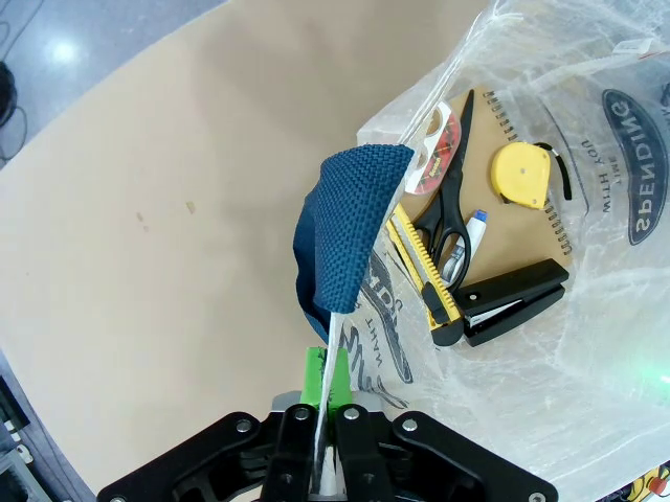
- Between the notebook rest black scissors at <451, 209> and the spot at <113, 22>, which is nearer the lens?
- The notebook rest black scissors at <451, 209>.
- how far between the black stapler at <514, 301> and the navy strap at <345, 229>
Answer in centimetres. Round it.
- Approx. 23 cm.
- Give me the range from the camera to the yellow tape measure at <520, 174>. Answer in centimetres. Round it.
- Approx. 30 cm.
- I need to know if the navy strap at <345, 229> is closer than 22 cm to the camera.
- Yes.
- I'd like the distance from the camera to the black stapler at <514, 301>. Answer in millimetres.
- Approx. 294 mm.
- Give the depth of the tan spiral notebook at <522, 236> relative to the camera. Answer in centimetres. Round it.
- Approx. 32 cm.
